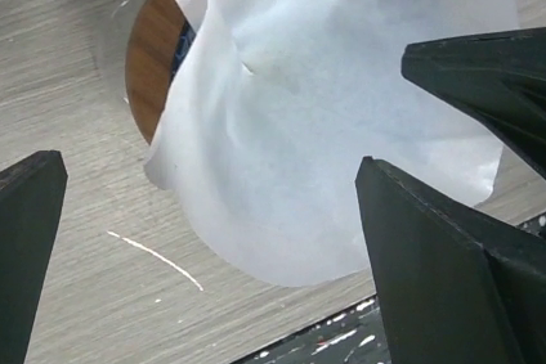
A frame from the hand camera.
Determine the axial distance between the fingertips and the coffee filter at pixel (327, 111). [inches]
0.5 inches
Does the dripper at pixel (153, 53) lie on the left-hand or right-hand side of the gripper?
left
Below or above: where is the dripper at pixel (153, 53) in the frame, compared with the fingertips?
above
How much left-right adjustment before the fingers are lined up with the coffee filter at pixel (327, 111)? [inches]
1.3 inches to the right
